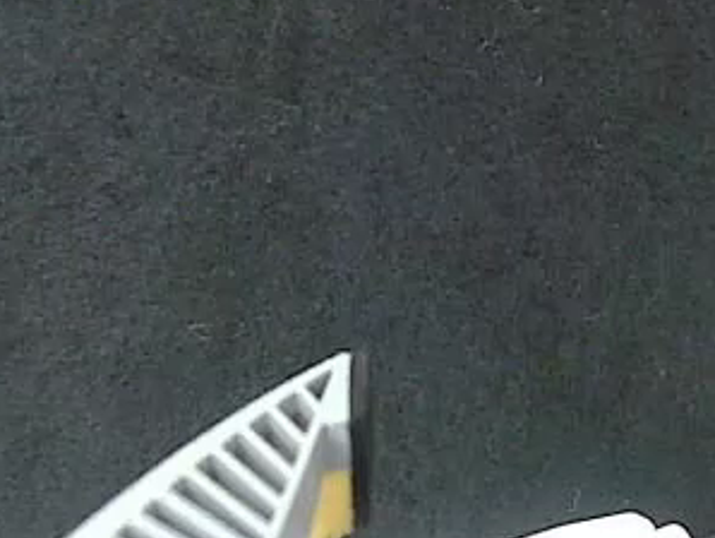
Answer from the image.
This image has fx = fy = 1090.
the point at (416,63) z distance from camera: 231 mm
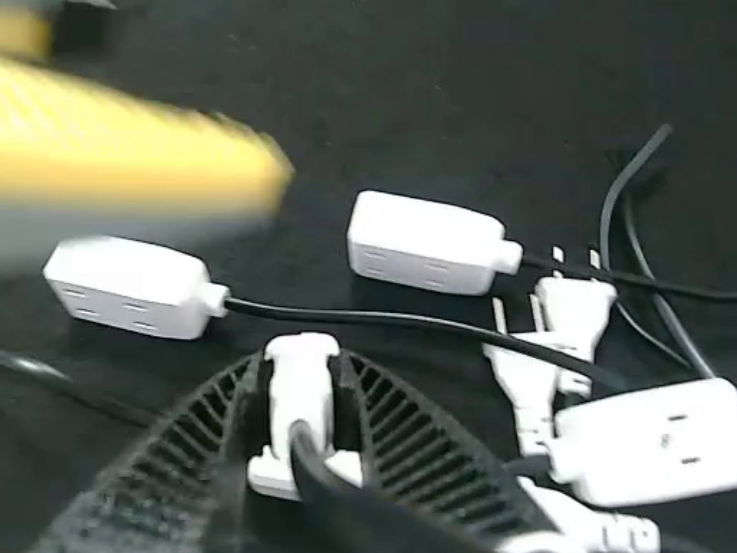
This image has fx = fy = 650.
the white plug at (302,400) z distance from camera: 121 mm
